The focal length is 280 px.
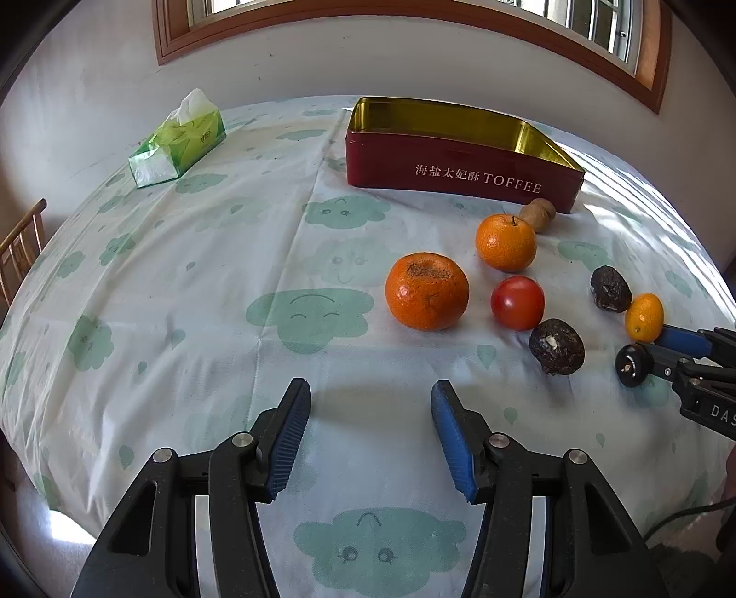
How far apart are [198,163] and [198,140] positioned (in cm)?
3.5

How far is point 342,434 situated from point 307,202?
18.2 cm

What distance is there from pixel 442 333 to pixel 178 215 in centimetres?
25.8

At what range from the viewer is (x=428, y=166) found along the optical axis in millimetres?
212

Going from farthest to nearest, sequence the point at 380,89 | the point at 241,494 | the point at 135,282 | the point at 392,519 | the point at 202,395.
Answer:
the point at 380,89 → the point at 135,282 → the point at 202,395 → the point at 392,519 → the point at 241,494

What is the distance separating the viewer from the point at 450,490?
0.100 m

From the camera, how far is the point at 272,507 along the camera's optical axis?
9.4 centimetres

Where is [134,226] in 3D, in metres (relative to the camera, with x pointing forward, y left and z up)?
(0.215, 0.253, 0.091)

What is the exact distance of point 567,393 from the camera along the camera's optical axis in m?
0.123

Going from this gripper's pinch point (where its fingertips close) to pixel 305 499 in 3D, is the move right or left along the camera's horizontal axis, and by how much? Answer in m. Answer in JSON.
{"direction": "left", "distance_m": 0.027}

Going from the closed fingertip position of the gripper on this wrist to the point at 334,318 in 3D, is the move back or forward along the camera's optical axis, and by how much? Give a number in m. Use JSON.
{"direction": "forward", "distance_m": 0.020}

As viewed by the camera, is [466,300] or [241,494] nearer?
[241,494]

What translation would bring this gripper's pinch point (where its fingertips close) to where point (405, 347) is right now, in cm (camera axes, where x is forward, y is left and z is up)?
(1.1, -1.8, 1.6)

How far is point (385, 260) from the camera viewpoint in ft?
0.583

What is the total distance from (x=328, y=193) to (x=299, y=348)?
14.7cm

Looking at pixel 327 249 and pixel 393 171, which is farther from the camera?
pixel 393 171

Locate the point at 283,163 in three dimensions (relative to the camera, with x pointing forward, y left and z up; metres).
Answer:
(0.268, 0.094, 0.161)

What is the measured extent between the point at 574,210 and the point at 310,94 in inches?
26.64

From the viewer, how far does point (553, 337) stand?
0.388ft

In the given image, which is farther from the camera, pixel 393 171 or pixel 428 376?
pixel 393 171

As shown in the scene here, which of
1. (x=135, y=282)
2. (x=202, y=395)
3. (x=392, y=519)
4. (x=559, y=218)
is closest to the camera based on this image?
(x=392, y=519)

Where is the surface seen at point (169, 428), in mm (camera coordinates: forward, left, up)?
(109, 103, -60)

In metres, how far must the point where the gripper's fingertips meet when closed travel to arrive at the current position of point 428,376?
0.028

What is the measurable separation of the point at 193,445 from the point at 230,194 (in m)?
0.223

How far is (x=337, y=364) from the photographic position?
0.135 meters

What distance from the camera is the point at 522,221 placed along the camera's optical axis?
0.525 ft

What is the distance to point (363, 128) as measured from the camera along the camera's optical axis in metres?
0.328
